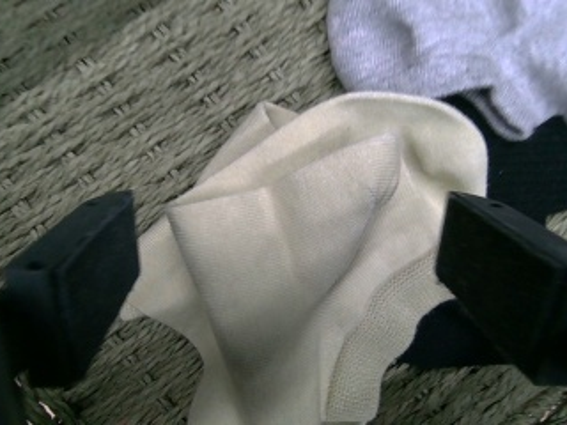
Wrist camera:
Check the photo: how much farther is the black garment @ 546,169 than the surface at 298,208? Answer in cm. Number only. 3.1
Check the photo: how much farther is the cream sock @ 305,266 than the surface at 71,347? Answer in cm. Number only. 4.5
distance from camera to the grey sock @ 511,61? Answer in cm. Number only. 12.8
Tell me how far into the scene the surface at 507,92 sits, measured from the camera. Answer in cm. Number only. 12.8
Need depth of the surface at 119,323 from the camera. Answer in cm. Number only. 14.3
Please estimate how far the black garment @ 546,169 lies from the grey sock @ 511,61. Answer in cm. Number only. 4.2
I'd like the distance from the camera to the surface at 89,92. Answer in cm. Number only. 13.9
